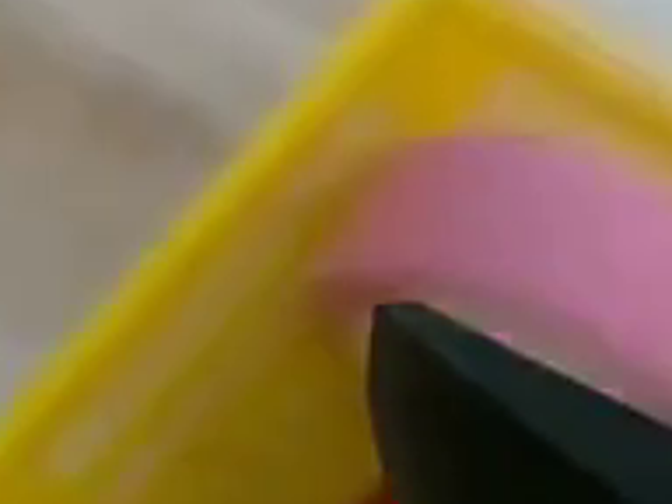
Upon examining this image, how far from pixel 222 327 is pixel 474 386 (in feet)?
0.308

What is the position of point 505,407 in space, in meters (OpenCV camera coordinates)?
(0.012, 0.012, 0.094)

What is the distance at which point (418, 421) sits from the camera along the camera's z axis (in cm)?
11.0

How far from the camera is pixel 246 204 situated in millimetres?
176

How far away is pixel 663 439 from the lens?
0.291ft

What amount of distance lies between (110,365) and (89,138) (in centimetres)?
7.1

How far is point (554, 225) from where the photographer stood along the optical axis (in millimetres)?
161

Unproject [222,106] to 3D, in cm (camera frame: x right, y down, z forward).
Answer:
(-2.3, -2.9, 23.0)

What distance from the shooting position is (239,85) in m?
0.232

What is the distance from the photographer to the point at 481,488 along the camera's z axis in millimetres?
98

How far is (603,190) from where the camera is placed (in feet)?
0.537

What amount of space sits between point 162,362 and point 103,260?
43 mm

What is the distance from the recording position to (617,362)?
0.154m

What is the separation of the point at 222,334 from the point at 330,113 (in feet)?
0.130

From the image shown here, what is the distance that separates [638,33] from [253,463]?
4.53 inches

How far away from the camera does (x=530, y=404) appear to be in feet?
0.308

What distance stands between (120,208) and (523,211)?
0.088 metres

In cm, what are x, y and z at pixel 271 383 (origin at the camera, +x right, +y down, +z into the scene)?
(-1.2, 2.3, 20.4)
